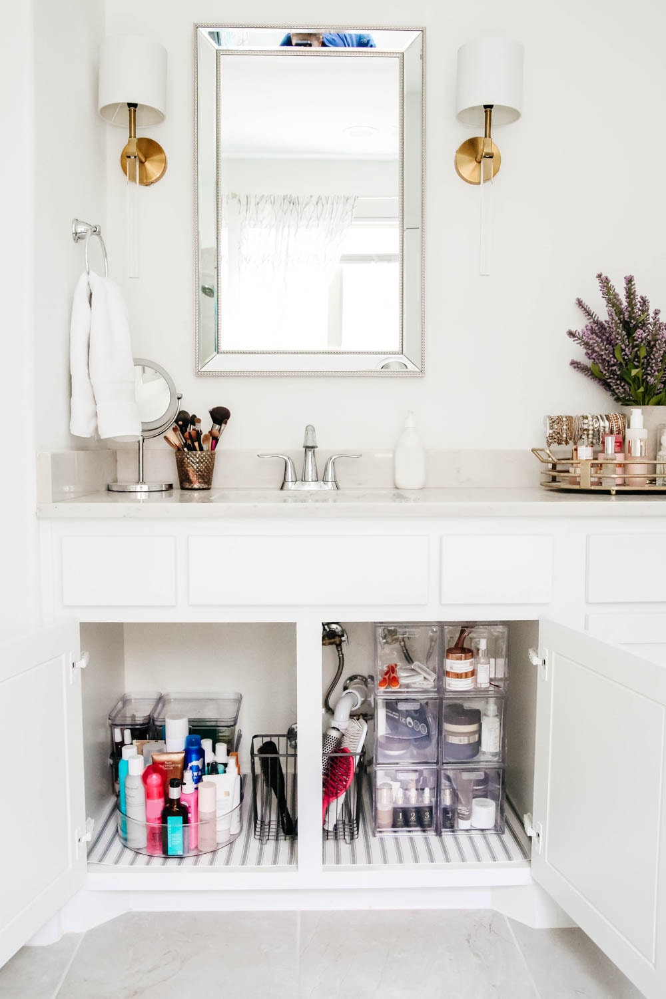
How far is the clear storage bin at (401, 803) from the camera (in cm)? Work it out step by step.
Edges: (402, 766), (402, 831)
True size ≈ 16.4 cm
Size in pixels = 831 - 766 = 65 px
Focal length ≈ 720 px
Depth = focal length · true size / size in pixels = 720 · 16.4 / 65 = 181.7 cm
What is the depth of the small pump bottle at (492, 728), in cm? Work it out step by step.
Edges: (492, 697), (490, 757)
True size ≈ 15.0 cm
Size in pixels = √((492 - 490)² + (757 - 697)²) = 60 px
Depth = focal length · true size / size in pixels = 720 · 15.0 / 60 = 180.0 cm
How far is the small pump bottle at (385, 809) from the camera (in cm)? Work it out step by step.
Edges: (384, 782), (384, 830)
True size ≈ 12.0 cm
Size in pixels = 830 - 782 = 48 px
Depth = focal length · true size / size in pixels = 720 · 12.0 / 48 = 180.0 cm
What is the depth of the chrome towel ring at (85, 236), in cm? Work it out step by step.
Edges: (73, 219), (108, 276)
True size ≈ 16.5 cm
Size in pixels = √((108 - 73)² + (276 - 219)²) = 67 px
Depth = focal length · true size / size in pixels = 720 · 16.5 / 67 = 177.3 cm
